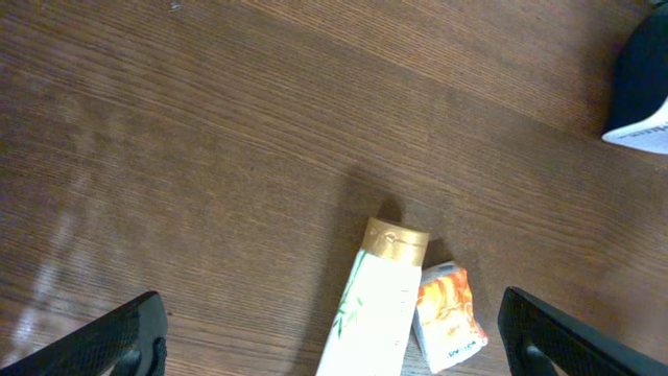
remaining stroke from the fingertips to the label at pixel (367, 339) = 3.9 in
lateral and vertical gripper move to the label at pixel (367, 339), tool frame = 1.0 in to the right / 5.2 in down
